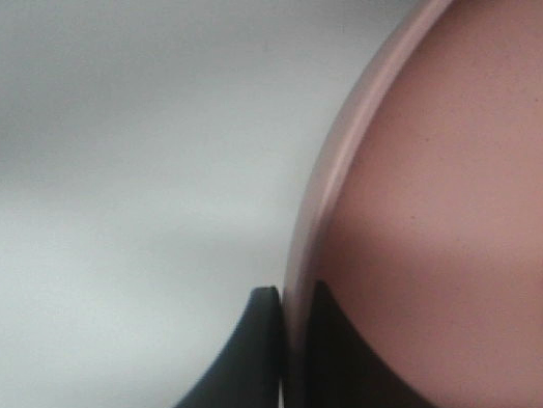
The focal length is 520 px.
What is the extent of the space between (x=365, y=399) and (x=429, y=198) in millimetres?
79

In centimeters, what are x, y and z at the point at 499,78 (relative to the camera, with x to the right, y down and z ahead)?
(6.2, -3.4, 14.0)

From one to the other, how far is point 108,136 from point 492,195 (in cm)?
14.3

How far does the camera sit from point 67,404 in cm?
21.5

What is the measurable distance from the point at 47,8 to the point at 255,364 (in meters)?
0.174

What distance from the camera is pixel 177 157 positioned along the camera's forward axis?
0.211 m

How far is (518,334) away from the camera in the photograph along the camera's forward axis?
0.153m

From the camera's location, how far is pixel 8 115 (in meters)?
0.202

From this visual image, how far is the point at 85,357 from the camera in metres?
0.215

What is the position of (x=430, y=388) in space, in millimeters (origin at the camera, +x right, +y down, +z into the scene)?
(44, 51, 146)

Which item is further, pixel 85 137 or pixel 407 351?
pixel 85 137

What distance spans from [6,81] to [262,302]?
0.500ft

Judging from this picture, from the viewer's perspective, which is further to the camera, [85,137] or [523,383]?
[85,137]

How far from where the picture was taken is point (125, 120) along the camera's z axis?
0.680ft

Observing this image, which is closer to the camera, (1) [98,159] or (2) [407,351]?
(2) [407,351]

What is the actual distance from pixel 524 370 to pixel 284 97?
13.0 centimetres

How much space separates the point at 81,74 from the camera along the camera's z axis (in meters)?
0.203

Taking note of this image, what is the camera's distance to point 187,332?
0.718 feet

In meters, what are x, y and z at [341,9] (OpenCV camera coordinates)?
(0.029, -0.080, 0.213)

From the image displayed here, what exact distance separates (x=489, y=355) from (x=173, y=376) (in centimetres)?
12.7

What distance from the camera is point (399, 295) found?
0.140 meters
